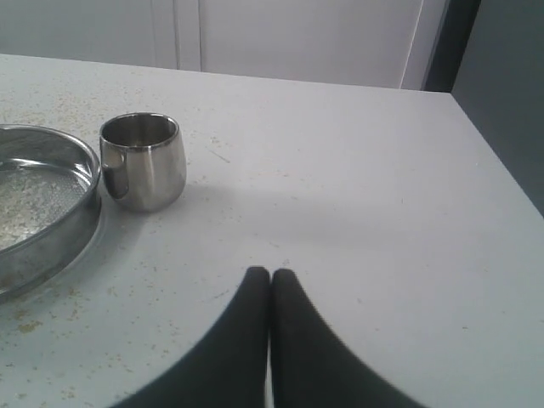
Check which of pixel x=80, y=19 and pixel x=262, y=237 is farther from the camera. pixel x=80, y=19
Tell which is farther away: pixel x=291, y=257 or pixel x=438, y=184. pixel x=438, y=184
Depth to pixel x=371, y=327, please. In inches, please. 12.3 in
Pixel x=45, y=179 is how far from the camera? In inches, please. 17.1 in
